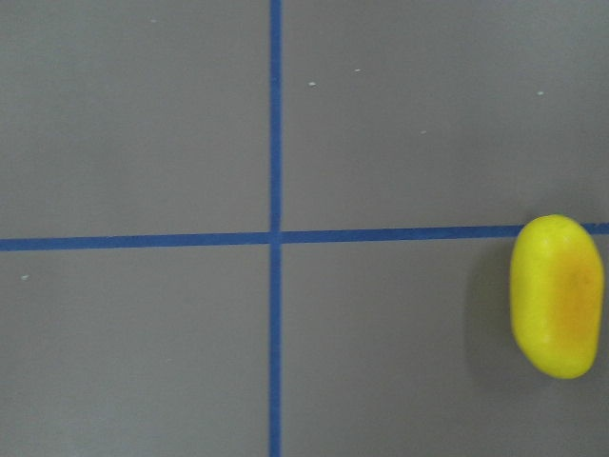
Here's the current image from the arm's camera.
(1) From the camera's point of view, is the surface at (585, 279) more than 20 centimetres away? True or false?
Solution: true
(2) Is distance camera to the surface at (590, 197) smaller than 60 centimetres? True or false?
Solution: true
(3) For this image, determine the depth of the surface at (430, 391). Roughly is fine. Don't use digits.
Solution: thirty-seven centimetres
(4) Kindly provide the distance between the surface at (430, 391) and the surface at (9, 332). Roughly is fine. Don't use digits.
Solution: thirty-six centimetres
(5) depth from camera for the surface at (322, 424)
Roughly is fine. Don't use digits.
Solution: thirty-seven centimetres
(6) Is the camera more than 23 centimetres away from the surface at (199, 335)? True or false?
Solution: true
